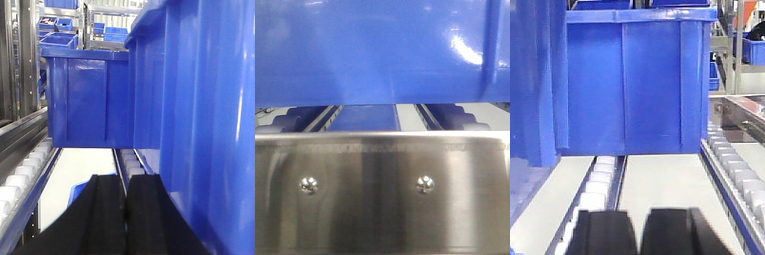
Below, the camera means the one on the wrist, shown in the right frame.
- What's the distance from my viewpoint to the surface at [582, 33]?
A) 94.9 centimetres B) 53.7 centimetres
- B)
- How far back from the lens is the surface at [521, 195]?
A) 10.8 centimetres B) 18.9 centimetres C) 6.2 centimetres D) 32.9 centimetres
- D)
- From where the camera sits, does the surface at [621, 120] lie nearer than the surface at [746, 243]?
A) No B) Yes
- A)
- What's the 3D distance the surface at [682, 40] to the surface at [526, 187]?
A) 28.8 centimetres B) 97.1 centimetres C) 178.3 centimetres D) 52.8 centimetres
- A)
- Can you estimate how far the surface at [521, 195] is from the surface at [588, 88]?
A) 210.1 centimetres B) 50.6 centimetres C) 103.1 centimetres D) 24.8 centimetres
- D)
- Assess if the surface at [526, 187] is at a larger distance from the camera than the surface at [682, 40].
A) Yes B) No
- B)
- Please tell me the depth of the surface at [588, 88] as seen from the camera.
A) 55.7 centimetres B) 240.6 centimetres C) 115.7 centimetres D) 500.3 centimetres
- A)
